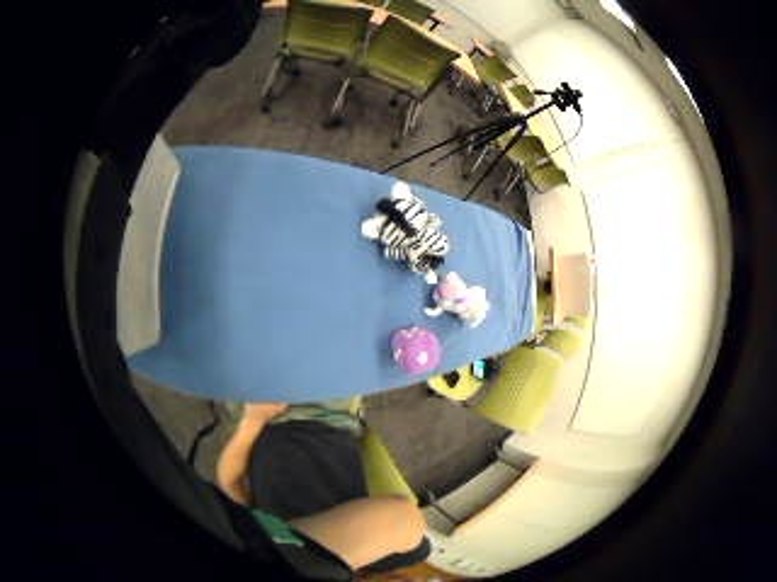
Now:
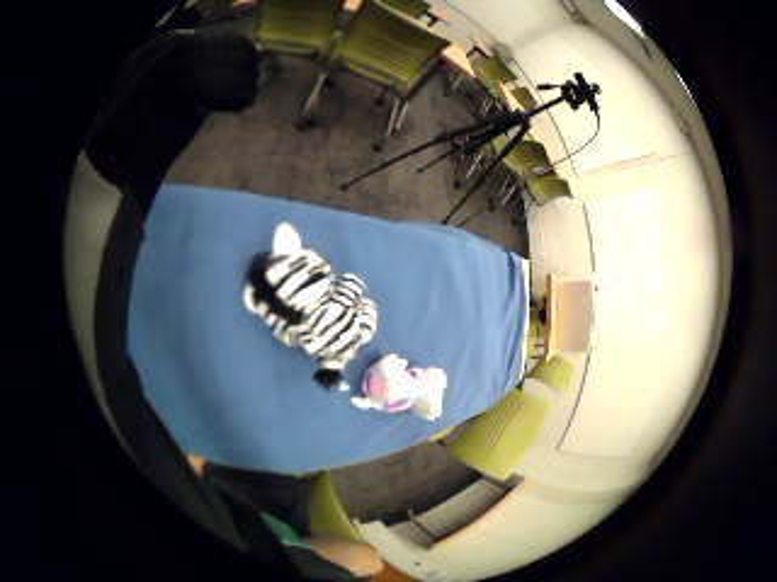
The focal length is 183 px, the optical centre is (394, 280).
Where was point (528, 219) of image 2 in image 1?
[530, 207]
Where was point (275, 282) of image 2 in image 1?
[402, 210]
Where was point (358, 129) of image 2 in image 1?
[376, 128]
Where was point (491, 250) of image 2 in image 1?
[503, 220]
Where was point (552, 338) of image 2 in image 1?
[557, 305]
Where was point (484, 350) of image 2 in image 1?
[504, 292]
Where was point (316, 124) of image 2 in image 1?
[341, 124]
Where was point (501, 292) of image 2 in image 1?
[512, 249]
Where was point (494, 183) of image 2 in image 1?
[498, 175]
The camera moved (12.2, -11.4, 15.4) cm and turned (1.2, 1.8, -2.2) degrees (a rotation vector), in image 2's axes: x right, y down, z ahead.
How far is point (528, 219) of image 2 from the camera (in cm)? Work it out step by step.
Same point in image 1: (530, 207)
Lens distortion: too large to triangulate
Depth: about 206.5 cm
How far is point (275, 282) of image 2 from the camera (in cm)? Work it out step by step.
Same point in image 1: (402, 210)
Lens distortion: too large to triangulate
Depth: about 14.5 cm
